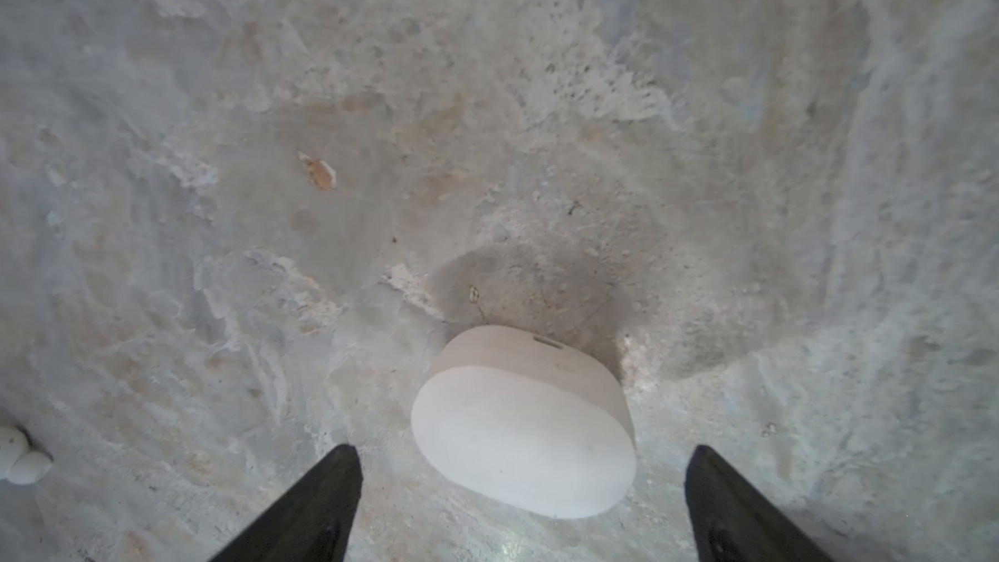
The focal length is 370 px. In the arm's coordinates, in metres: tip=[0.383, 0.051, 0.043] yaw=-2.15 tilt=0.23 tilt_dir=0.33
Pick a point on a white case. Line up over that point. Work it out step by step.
White case: at (521, 431)
Spot straight below the gripper: (512, 462)
Error right in the picture ≈ 0.002 m
Error up in the picture ≈ 0.008 m
Picture right, in the arm's axes = (cos(yaw), sin(yaw)) = (cos(-2.15), sin(-2.15)) = (-0.547, -0.837)
Picture up, in the arm's axes = (-sin(yaw), cos(yaw)) = (0.837, -0.547)
Move = error right * picture right + error up * picture up = 0.002 * (-0.547, -0.837) + 0.008 * (0.837, -0.547) = (0.006, -0.006) m
New position = tip + move = (0.383, 0.051) + (0.006, -0.006) = (0.389, 0.045) m
Distance to move = sqrt(0.006^2 + (-0.006)^2) = 0.008 m
Lined up already (within 0.02 m)? 0.008 < 0.02, so yes
